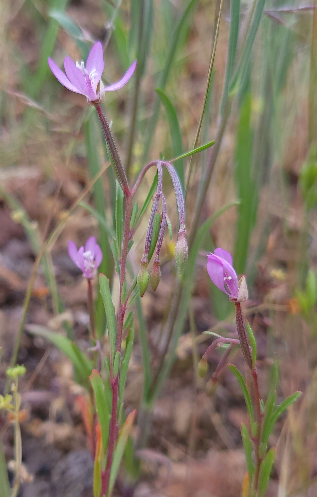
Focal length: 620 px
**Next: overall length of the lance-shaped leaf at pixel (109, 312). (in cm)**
2.3cm

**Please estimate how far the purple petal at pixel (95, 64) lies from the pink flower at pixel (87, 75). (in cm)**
0.4cm

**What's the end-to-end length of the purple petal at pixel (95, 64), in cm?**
1.2cm

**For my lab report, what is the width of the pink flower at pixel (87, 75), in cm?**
1.8cm

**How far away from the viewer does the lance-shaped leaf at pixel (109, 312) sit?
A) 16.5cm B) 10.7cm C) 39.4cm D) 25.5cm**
A) 16.5cm

